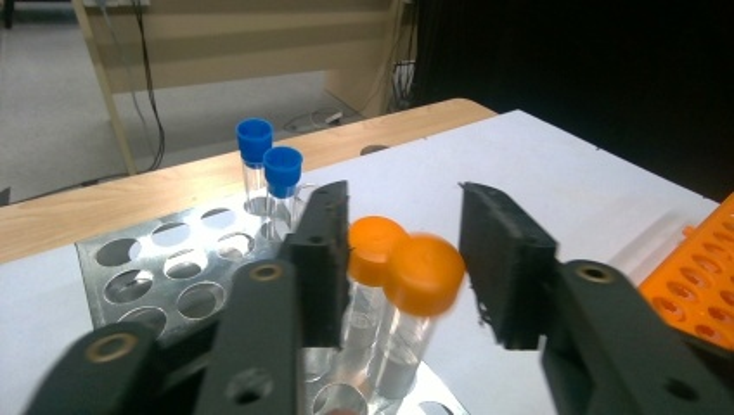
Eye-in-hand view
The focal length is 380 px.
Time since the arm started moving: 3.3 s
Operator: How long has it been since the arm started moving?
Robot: It has been 3.3 s since the arm started moving.
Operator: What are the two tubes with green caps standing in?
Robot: No caps are green; the tubes have blue or orange caps and stand in a metal rack.
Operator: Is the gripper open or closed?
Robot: It's open.
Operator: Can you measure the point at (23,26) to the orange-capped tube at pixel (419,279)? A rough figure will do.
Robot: The distance from the point at (23,26) to the orange-capped tube at pixel (419,279) is 404 cm.
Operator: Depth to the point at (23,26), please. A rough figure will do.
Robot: In this image, the depth of the point at (23,26) is roughly 284 cm.
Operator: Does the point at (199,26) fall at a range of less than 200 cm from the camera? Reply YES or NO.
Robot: YES.
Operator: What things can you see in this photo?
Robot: There are capped clear tubes, a metal rack with round holes, an orange rack, a white sheet on a wooden table, some cables and dark gripper jaws.
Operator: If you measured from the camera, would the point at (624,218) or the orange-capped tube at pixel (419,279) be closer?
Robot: Of the point at (624,218) and the orange-capped tube at pixel (419,279), the camera is closer to the orange-capped tube at pixel (419,279).
